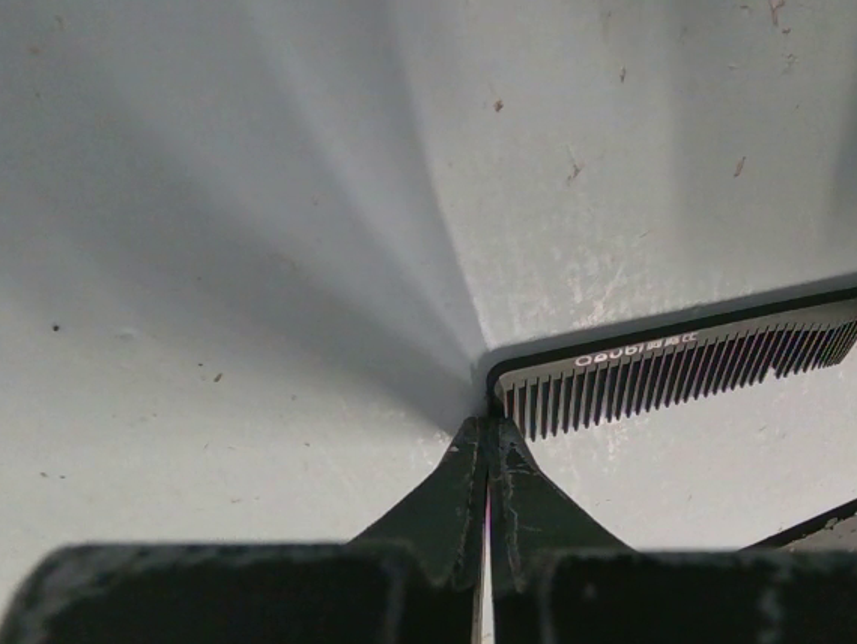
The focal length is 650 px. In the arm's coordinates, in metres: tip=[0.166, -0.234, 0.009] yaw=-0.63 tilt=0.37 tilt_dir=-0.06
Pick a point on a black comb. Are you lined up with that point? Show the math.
Black comb: at (578, 385)
Where the gripper would land: (486, 424)
Error right in the picture ≈ 0.022 m
Error up in the picture ≈ 0.006 m
Picture right, in the arm's axes = (cos(yaw), sin(yaw)) = (cos(-0.63), sin(-0.63)) = (0.808, -0.589)
Picture up, in the arm's axes = (-sin(yaw), cos(yaw)) = (0.589, 0.808)
Move = error right × picture right + error up × picture up = 0.022 × (0.808, -0.589) + 0.006 × (0.589, 0.808) = (0.021, -0.008) m
New position = tip + move = (0.166, -0.234) + (0.021, -0.008) = (0.187, -0.242) m
Distance to move = √(0.021² + (-0.008)²) = 0.022 m
Lined up (within 0.02 m)? 0.022 ≥ 0.02, so no
